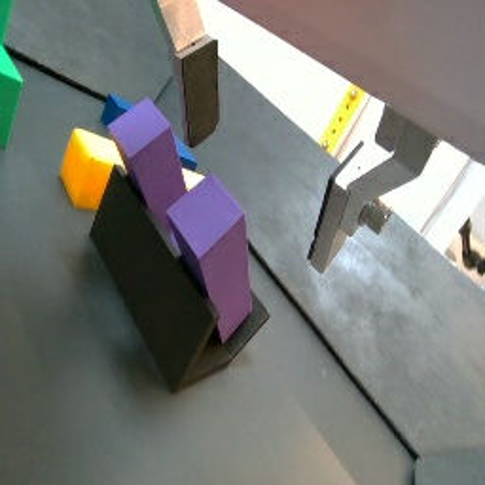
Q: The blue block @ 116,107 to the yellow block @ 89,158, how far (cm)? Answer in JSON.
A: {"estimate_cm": 19.0}
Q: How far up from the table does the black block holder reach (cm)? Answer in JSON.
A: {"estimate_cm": 4.7}
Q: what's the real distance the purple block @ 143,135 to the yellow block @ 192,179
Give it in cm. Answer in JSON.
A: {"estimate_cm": 16.9}
